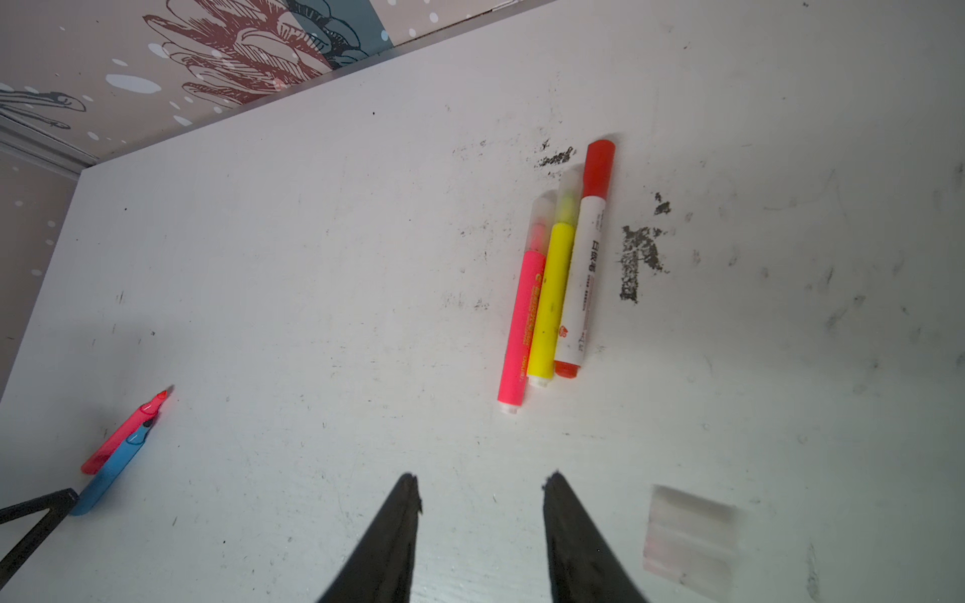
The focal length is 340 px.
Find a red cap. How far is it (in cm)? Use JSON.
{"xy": [601, 152], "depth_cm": 21.9}
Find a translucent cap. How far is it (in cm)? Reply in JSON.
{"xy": [544, 206], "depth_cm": 22.9}
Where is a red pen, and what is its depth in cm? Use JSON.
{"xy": [149, 409], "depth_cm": 33.5}
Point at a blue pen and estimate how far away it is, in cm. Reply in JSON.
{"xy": [132, 444], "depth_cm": 33.1}
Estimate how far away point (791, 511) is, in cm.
15.9
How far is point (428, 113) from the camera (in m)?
0.304
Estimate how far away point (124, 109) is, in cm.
48.5
